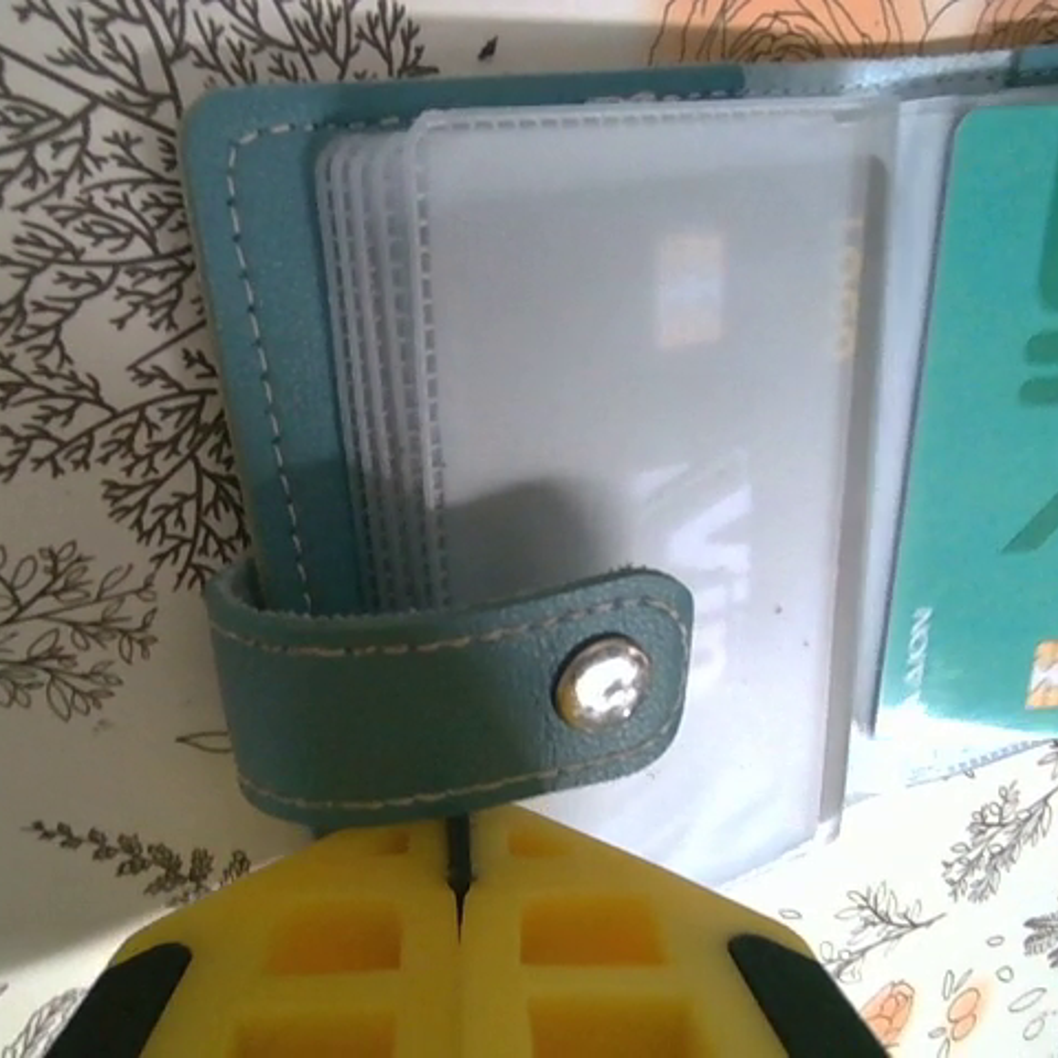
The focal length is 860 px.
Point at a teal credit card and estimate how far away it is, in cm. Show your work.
Position in the image: (1015, 600)
Endpoints: (1008, 106), (1008, 728)
Span in pixels = 728 − 106 = 622 px
Actual span ≈ 8.4 cm
Depth = focal length × actual span ÷ span in pixels = 860 × 8.4 ÷ 622 = 11.6 cm
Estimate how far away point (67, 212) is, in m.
0.072
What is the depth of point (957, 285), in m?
0.103
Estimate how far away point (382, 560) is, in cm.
8.1
